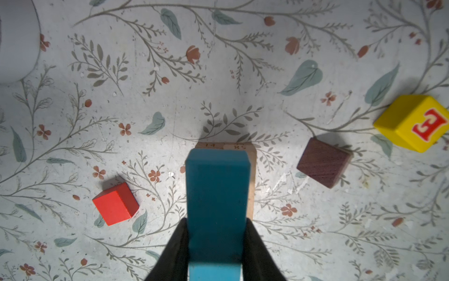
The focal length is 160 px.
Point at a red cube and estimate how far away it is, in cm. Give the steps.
Pixel: (116, 203)
Endpoints: (107, 189), (125, 219)
Apparent size = sqrt((125 - 107)^2 + (219 - 189)^2) = 35 px
Real size: about 3.2 cm
Distance from the camera = focal length * real size / apparent size = 160 * 3.2 / 35 = 14.6 cm
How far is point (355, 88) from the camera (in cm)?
12.5
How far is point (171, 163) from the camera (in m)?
0.152
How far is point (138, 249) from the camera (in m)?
0.181
